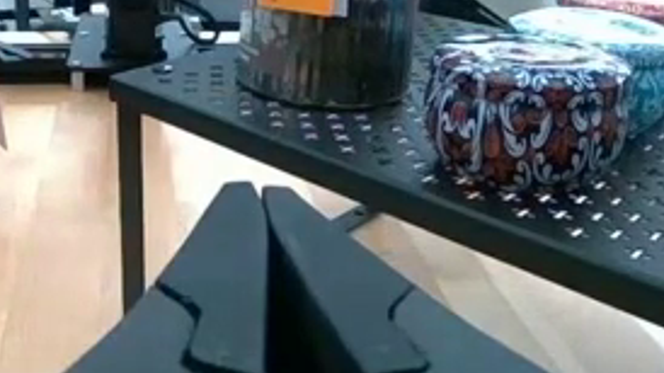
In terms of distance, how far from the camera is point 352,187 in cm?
29.1

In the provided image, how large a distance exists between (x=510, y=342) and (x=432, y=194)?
0.592ft

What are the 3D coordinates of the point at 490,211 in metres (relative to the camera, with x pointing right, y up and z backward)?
(0.049, -0.007, -0.266)

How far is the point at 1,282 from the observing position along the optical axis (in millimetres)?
422

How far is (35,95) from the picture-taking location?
68.1 centimetres

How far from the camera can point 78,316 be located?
40.5 centimetres

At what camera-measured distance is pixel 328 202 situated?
1.794ft

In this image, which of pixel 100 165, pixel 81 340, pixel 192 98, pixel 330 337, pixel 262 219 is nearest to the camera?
pixel 330 337

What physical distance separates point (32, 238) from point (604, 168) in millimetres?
326

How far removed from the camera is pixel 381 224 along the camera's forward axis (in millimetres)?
528

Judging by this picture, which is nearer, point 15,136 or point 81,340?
point 81,340

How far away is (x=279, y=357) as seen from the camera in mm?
90

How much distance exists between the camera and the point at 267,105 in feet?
1.100

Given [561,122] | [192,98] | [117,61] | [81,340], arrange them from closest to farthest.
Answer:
[561,122], [192,98], [81,340], [117,61]

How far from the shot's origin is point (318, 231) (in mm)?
91

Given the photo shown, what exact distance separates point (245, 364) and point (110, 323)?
0.362 meters

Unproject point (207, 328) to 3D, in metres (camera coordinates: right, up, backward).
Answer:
(-0.011, -0.012, -0.067)

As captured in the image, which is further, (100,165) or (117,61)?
(117,61)

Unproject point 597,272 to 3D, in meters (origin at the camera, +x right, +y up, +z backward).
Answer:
(0.074, -0.024, -0.246)

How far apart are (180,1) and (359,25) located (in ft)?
1.426

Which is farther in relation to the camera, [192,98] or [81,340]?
[81,340]

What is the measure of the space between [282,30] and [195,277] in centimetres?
26.0

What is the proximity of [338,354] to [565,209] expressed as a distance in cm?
21.4
